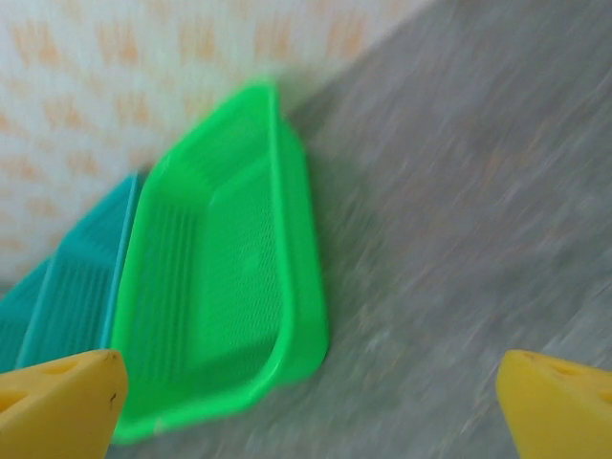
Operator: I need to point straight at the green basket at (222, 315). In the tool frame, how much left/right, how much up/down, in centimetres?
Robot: 10.8 centimetres to the left / 22.6 centimetres down
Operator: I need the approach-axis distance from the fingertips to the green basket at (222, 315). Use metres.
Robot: 0.296 metres
